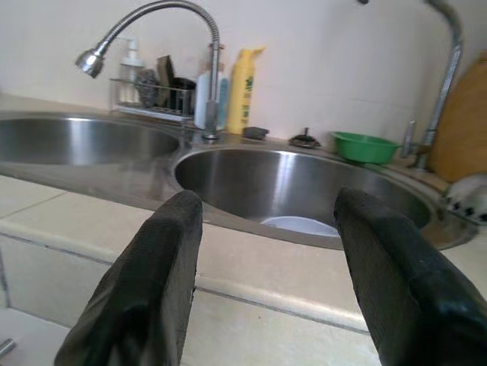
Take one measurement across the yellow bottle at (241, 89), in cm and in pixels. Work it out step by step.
Physical span: about 19.1 cm
Edge pixels: (232, 133), (250, 49)
Span in the image = sqrt((250 - 232)^2 + (133 - 49)^2) = 86 px
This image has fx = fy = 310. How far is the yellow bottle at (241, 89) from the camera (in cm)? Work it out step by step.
Distance from the camera = focal length * physical span / span in the image = 310 * 19.1 / 86 = 68.8 cm
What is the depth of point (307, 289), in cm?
20.3
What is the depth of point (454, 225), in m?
0.354
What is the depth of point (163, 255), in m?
0.063
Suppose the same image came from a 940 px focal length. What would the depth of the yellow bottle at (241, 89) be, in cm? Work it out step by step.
Distance from the camera = focal length * physical span / span in the image = 940 * 19.1 / 86 = 208.8 cm
